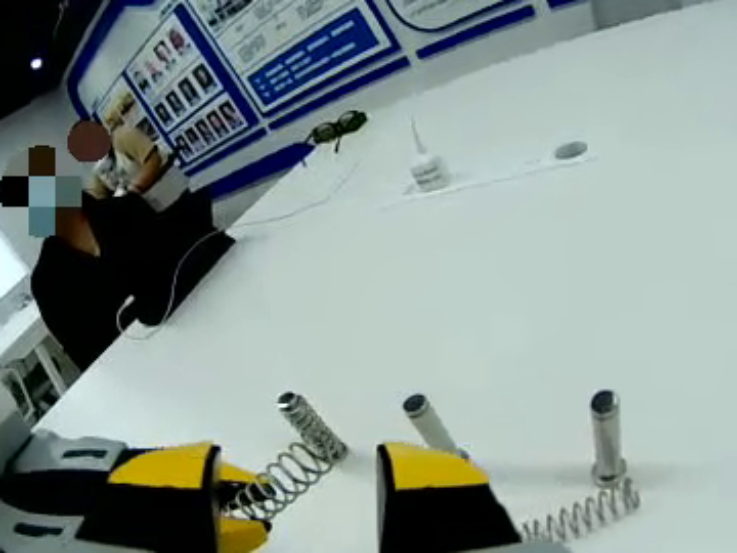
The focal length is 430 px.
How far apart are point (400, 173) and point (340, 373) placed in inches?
14.93

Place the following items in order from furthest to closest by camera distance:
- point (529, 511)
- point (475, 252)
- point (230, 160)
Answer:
point (230, 160)
point (475, 252)
point (529, 511)

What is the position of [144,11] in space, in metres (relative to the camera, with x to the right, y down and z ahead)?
(-1.647, -2.027, 2.499)

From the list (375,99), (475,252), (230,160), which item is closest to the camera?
(475,252)

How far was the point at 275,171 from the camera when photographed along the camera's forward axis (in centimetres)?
318.0

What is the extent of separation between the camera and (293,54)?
237.6cm

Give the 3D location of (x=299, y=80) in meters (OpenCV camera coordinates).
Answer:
(-0.408, -1.238, 2.508)

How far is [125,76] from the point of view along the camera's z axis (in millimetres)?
3068

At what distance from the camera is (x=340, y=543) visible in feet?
0.653

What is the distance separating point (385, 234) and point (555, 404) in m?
0.305

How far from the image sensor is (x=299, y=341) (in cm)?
38.9

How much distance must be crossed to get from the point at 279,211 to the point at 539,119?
48.3cm

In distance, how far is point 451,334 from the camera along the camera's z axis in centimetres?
29.8

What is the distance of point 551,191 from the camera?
37.4 cm

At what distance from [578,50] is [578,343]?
730 mm

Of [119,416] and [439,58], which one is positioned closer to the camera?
[119,416]

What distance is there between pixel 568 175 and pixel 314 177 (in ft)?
1.884

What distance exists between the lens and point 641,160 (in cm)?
33.0

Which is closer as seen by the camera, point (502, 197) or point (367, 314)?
point (367, 314)

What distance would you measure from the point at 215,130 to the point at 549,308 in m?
3.353

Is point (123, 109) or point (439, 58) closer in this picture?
point (439, 58)

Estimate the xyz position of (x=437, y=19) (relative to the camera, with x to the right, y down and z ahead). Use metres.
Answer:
(0.395, -1.285, 1.897)

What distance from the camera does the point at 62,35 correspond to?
2.971m
